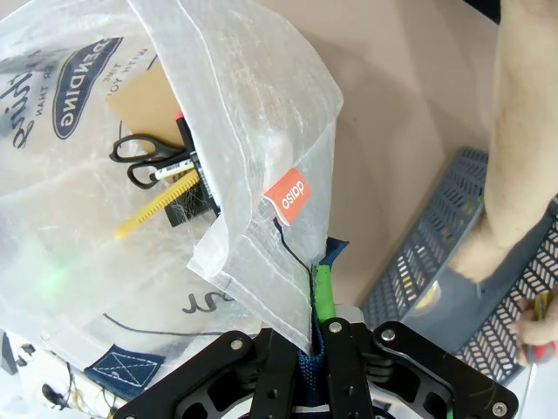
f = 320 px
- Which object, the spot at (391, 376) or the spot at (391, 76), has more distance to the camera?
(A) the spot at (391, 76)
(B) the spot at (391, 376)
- A
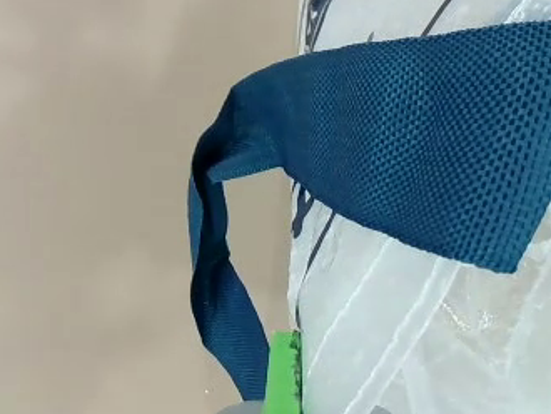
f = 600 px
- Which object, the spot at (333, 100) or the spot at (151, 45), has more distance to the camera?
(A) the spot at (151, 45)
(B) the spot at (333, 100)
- A
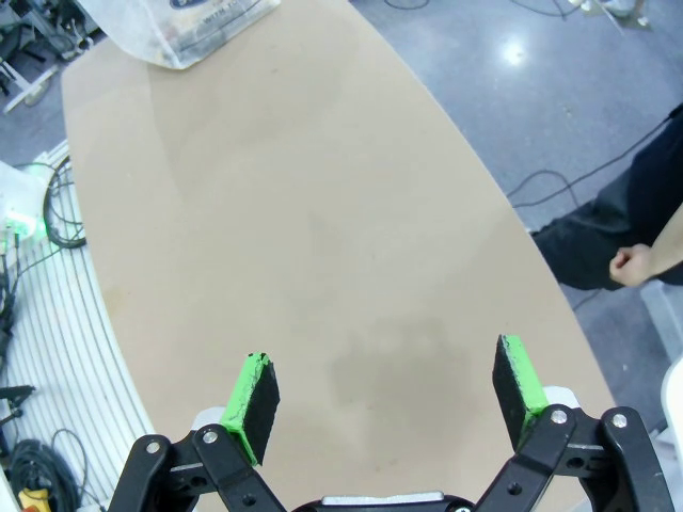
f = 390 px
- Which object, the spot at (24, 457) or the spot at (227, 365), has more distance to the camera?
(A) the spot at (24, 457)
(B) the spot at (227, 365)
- A
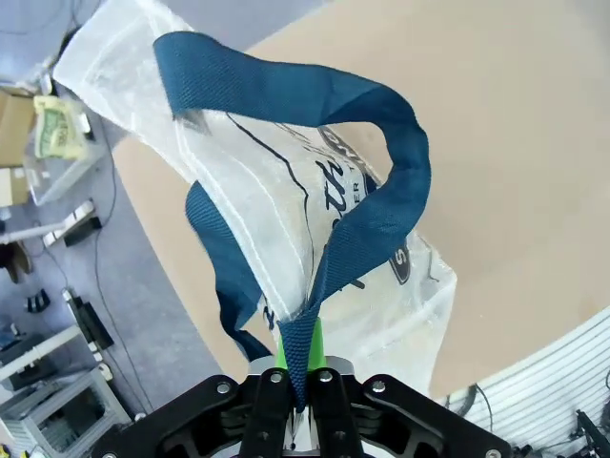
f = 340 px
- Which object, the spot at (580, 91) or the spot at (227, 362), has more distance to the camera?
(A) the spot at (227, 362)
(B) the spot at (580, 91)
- A
